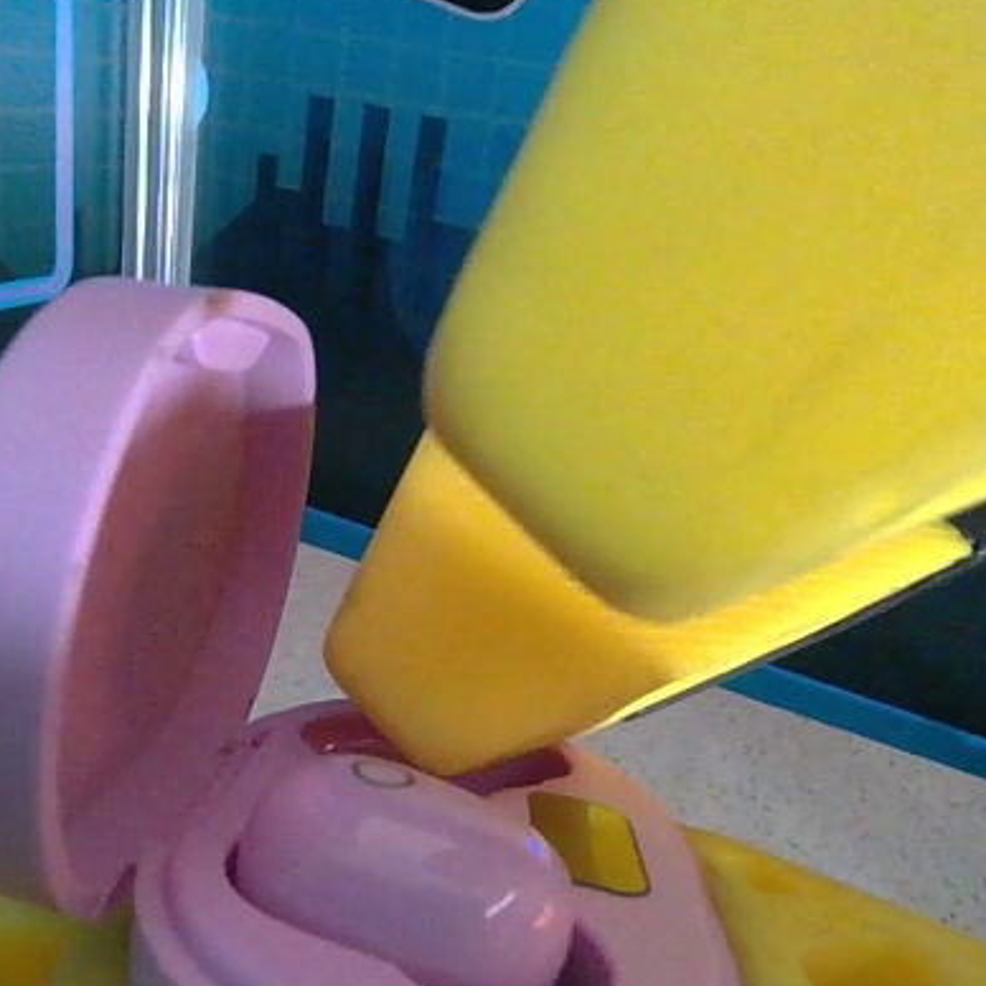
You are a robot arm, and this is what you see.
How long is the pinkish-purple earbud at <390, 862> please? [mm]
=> 20 millimeters.
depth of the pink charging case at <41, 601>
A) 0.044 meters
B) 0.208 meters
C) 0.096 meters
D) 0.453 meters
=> A
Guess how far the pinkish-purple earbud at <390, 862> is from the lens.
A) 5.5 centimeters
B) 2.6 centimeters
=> A
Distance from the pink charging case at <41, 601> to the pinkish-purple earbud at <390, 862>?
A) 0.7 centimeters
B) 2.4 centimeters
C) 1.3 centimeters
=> B
